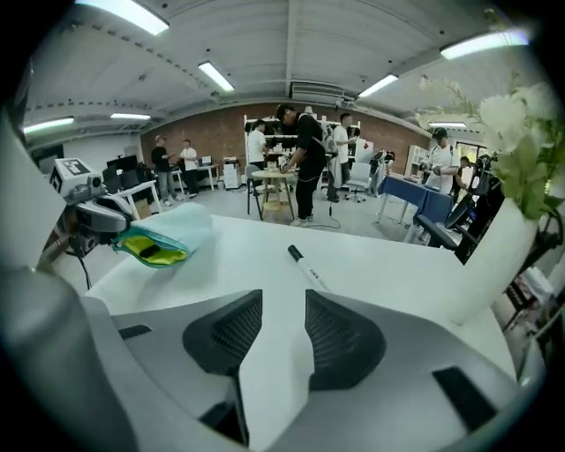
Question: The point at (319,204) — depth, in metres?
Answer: About 2.690 metres.

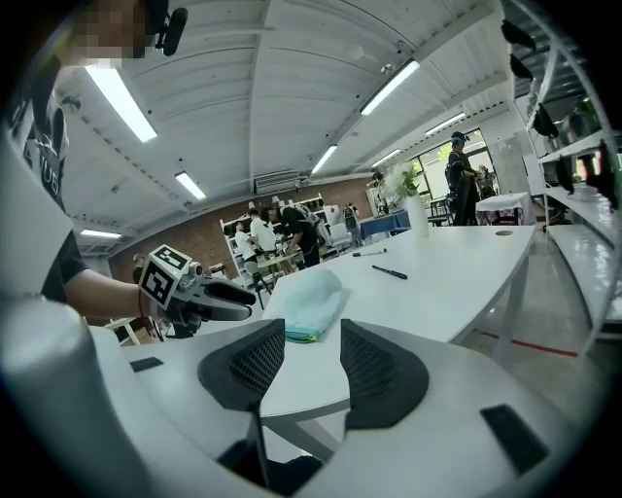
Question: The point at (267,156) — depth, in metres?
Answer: About 2.898 metres.

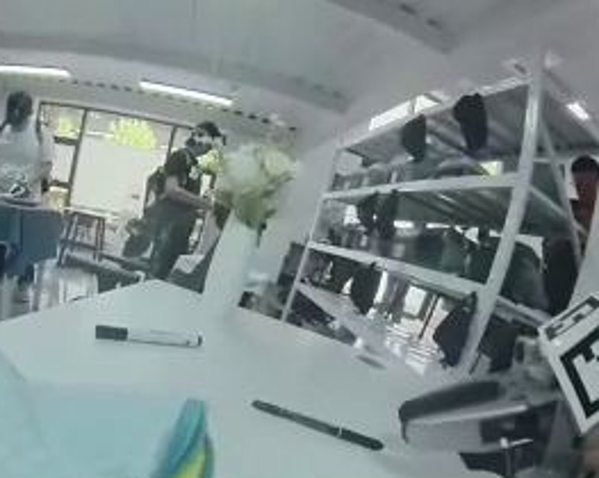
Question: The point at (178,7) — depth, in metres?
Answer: About 3.010 metres.

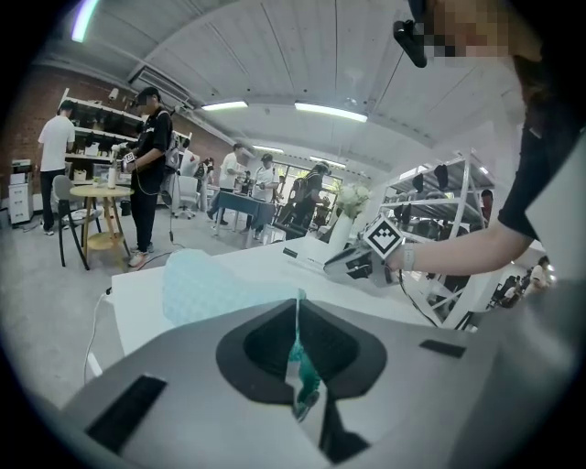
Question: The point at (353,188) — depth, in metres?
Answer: About 0.494 metres.

